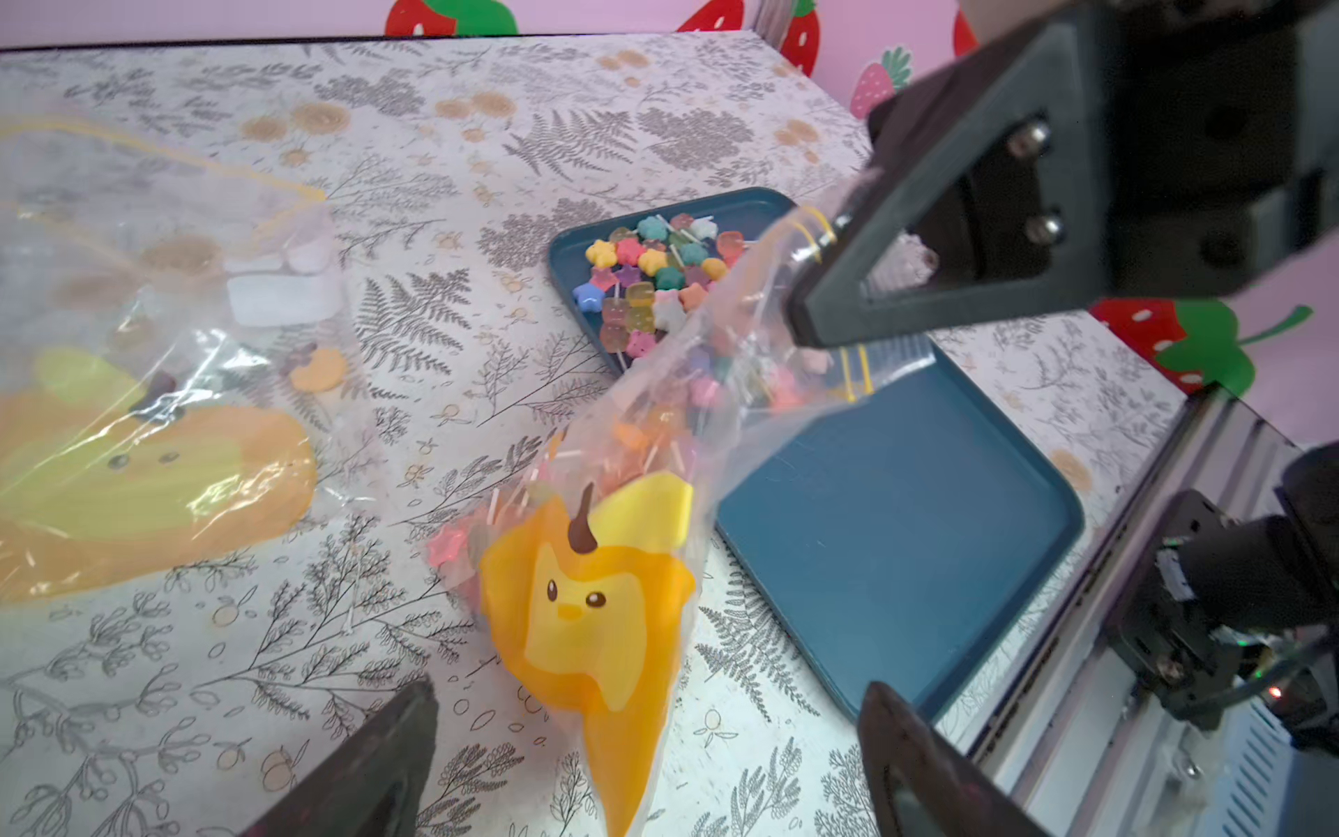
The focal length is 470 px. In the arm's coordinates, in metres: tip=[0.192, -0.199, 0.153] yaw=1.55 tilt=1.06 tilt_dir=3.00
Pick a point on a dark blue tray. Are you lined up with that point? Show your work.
Dark blue tray: at (899, 530)
Spot straight below the gripper: (586, 733)
Error right in the image ~ 0.194 m
Error up in the image ~ 0.106 m
Image right, in the arm's axes = (cos(yaw), sin(yaw)) = (cos(1.55), sin(1.55)) = (0.021, 1.000)
Image up, in the arm's axes = (-sin(yaw), cos(yaw)) = (-1.000, 0.021)
Move = error right * image right + error up * image up = 0.194 * (0.021, 1.000) + 0.106 * (-1.000, 0.021) = (-0.102, 0.196) m
Goal = tip + move = (0.192, -0.199) + (-0.102, 0.196) = (0.090, -0.003) m
Length of the move = sqrt((-0.102)**2 + 0.196**2) = 0.221 m
Lined up (within 0.02 m)? 0.221 >= 0.02, so no
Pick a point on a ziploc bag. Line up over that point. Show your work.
Ziploc bag: at (188, 428)
Spot straight below the gripper: (586, 733)
Error right in the image ~ -0.212 m
Error up in the image ~ 0.122 m
Image right, in the arm's axes = (cos(yaw), sin(yaw)) = (cos(1.55), sin(1.55)) = (0.021, 1.000)
Image up, in the arm's axes = (-sin(yaw), cos(yaw)) = (-1.000, 0.021)
Move = error right * image right + error up * image up = -0.212 * (0.021, 1.000) + 0.122 * (-1.000, 0.021) = (-0.126, -0.209) m
Goal = tip + move = (0.192, -0.199) + (-0.126, -0.209) = (0.066, -0.408) m
Length of the move = sqrt((-0.126)**2 + (-0.209)**2) = 0.244 m
Lined up before the move (within 0.02 m)? 0.244 >= 0.02, so no
